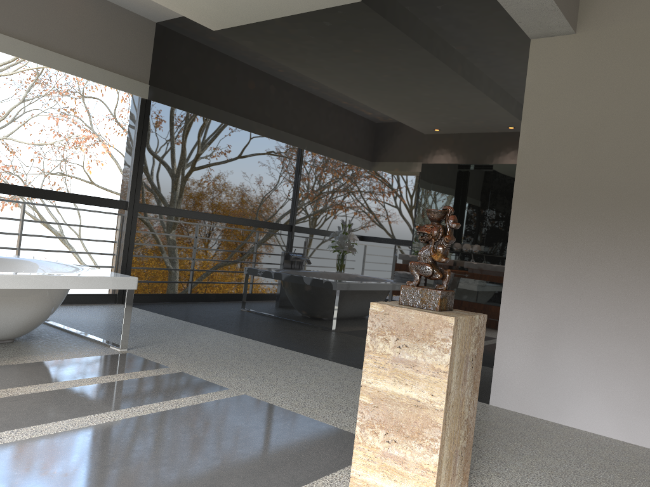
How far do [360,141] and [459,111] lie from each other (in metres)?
0.80

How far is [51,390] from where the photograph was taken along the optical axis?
281cm

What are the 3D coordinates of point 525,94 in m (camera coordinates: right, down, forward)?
(1.26, -0.90, 3.54)

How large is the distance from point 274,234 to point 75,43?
8.84 feet

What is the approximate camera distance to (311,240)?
4.48m

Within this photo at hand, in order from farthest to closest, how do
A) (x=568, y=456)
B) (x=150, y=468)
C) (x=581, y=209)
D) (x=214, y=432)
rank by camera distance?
(x=581, y=209) > (x=568, y=456) > (x=214, y=432) > (x=150, y=468)

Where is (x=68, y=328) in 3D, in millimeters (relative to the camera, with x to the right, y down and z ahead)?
(-1945, 686, 4274)

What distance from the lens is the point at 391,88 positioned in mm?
4138

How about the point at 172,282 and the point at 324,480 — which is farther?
the point at 172,282

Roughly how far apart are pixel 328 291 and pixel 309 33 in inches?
83.9

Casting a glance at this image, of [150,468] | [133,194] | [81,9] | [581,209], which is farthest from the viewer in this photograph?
[133,194]

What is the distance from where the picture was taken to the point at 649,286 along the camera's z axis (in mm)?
3053

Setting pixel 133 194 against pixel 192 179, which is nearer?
pixel 192 179

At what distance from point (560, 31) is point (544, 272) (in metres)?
1.45

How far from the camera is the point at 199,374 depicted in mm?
3443

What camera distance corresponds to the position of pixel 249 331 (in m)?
4.81

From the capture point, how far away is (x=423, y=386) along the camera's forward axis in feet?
6.15

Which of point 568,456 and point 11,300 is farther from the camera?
point 11,300

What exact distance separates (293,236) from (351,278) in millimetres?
669

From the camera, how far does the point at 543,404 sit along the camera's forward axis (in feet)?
10.9

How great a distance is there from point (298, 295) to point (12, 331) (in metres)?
2.01

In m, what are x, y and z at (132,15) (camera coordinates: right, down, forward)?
(-1.96, -2.27, 5.74)

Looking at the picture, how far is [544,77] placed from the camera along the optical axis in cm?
348
